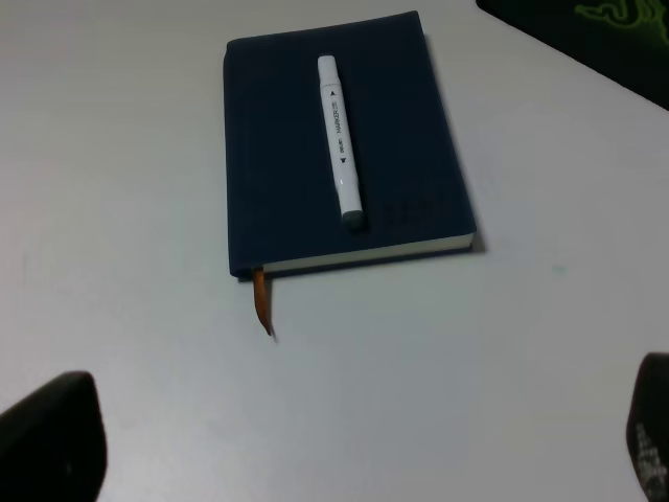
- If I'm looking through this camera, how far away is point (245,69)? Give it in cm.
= 48.4
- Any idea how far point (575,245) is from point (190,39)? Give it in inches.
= 13.9
